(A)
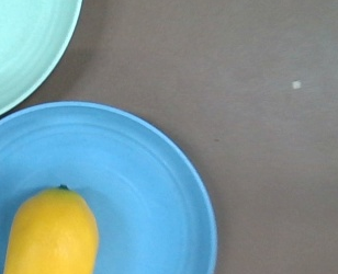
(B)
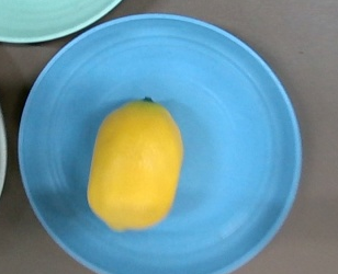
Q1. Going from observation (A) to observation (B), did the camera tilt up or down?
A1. down

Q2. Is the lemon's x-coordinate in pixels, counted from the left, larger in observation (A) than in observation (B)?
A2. no

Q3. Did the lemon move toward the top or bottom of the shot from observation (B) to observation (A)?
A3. bottom

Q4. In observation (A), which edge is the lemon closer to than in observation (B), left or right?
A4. left

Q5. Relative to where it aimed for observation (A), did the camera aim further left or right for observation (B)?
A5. left

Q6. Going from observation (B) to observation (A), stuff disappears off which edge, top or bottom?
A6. bottom

